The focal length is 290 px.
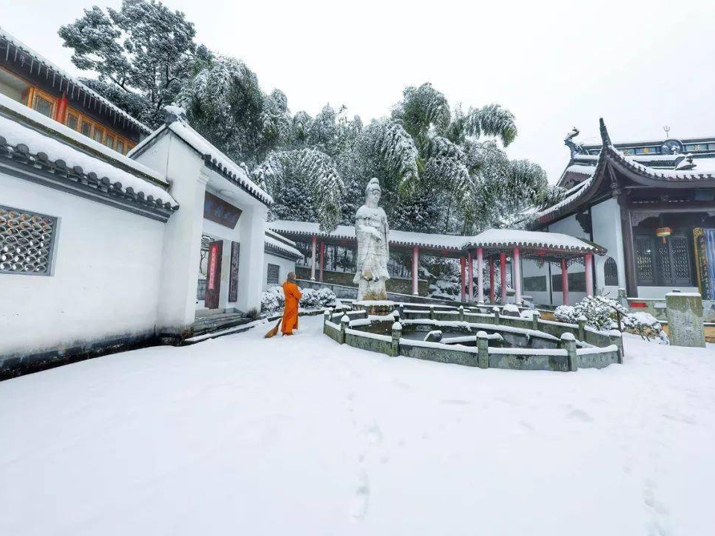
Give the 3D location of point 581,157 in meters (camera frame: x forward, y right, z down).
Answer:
(15.38, 11.55, -5.71)

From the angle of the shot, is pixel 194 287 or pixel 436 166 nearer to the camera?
pixel 194 287

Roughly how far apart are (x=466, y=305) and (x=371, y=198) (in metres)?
7.01

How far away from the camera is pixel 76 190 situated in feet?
13.6

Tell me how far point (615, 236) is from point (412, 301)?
26.7ft

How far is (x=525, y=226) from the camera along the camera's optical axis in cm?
1750

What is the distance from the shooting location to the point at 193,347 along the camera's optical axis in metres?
5.32

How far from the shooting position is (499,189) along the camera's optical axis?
1521 cm

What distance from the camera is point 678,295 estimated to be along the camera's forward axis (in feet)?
20.6

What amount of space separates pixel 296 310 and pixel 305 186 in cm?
1058

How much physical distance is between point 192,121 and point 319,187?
250 inches

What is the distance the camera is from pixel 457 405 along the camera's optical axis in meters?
2.96

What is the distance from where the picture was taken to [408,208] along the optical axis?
18.2 meters

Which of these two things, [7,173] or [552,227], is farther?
[552,227]

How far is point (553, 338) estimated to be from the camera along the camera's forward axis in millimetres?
5145

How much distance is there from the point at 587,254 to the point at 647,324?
221 inches

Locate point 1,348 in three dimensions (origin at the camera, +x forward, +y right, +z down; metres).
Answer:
(3.38, -4.21, 0.95)

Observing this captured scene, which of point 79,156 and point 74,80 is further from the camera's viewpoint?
point 74,80

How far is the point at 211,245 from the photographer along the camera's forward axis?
8307 millimetres

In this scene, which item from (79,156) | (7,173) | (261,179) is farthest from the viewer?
(261,179)

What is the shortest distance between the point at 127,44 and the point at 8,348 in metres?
19.3

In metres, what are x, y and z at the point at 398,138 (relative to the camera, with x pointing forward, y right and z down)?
(13.70, 1.89, -6.06)

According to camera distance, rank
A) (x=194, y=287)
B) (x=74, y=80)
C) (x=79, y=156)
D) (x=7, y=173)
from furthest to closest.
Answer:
(x=74, y=80) → (x=194, y=287) → (x=79, y=156) → (x=7, y=173)
